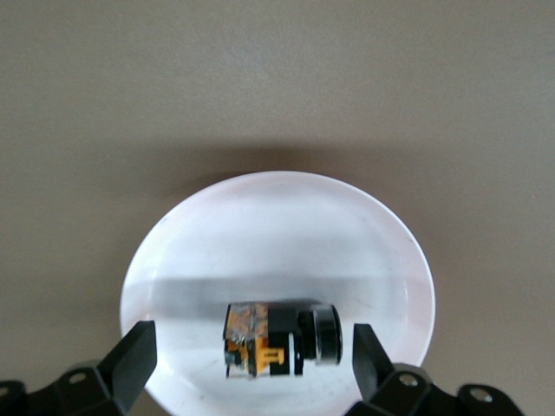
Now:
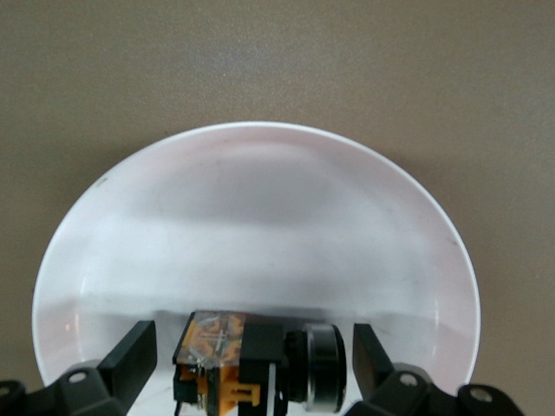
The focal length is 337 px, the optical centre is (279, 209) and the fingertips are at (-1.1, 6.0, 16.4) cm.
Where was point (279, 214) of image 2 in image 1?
[286, 229]
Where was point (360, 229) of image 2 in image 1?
[344, 233]
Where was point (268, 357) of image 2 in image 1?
[287, 329]
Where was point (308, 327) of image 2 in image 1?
[313, 308]
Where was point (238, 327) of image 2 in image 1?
[264, 311]
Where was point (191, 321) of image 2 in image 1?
[229, 311]
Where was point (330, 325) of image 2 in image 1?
[329, 305]
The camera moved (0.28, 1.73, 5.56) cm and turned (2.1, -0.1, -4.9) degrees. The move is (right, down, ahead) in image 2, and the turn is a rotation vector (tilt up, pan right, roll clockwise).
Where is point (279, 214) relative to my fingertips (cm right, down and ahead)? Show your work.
In image 1: (286, 229)
Lens distortion: small
Corrected for the turn = (286, 229) rotated by (-2.1, 0.1, 4.9) degrees = (284, 242)
Parallax in y = 242 - 214 = 28 px
Pixels from centre = 242 - 209 = 33 px
Depth = (focal length × move down - pixels from centre × move ahead) / parallax = (337 × 1.73 - 33 × 5.56) / 28 = (583.01 - 183.48) / 28 = 399.53 / 28 = 14.3 cm
Right of the camera = (x - centre x) × depth / focal length = (279 - 279) × 14.3 / 337 = 0.0 cm
Down from the camera = (y - centre y) × depth / focal length = (214 - 209) × 14.3 / 337 = 0.2 cm
Offset = (right, down, depth) - fingertips = (0.0, 0.2, 14.3) - (-1.1, 6.0, 16.4) = (1.1, -5.8, -2.1) cm
Between the fingers? no
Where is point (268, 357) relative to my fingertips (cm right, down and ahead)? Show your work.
In image 1: (287, 329)
Lens distortion: small, but there's too little parallax to triangulate reliably
Depth by eye ≈ 12.7 cm
Right of the camera = (x - centre x) × depth / focal length = (268 - 279) × 12.7 / 337 = -0.4 cm
Down from the camera = (y - centre y) × depth / focal length = (357 - 209) × 12.7 / 337 = 5.6 cm
Offset = (right, down, depth) - fingertips = (-0.4, 5.6, 12.7) - (-1.1, 6.0, 16.4) = (0.7, -0.4, -3.7) cm
Between the fingers? maybe
